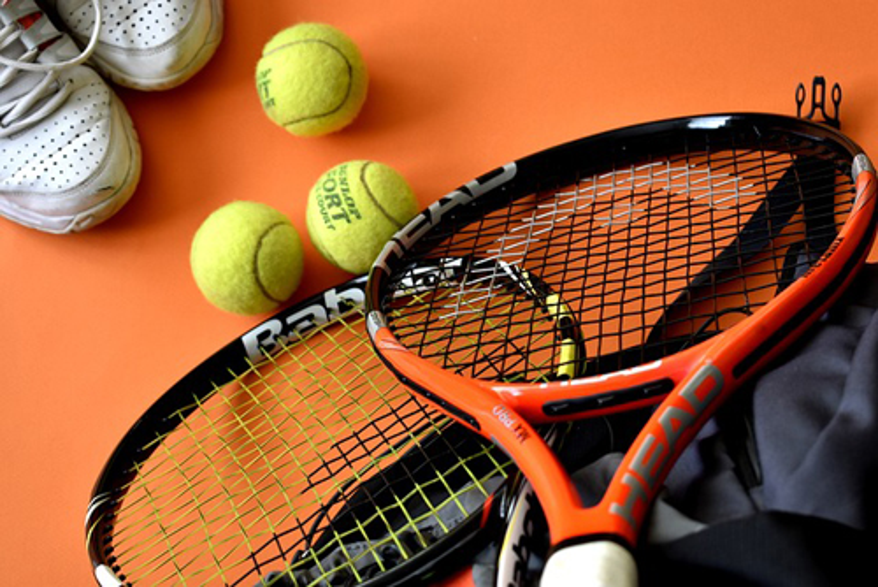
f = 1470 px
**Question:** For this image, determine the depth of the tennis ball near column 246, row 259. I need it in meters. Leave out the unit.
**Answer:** 0.844

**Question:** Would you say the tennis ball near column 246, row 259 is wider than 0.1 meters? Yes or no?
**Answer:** No

